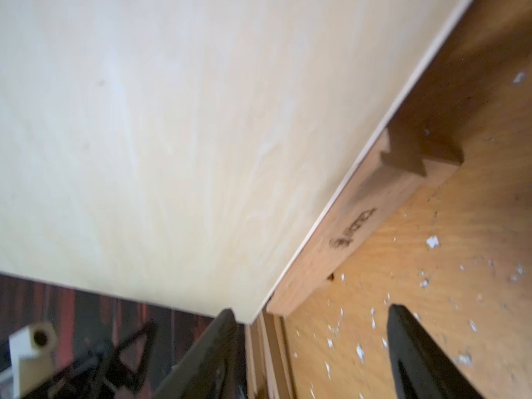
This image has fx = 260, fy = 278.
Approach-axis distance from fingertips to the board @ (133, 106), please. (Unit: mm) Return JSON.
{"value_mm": 33}

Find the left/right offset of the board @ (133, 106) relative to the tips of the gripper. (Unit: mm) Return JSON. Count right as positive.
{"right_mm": -68}

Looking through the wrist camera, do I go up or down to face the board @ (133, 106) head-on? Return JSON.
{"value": "up"}

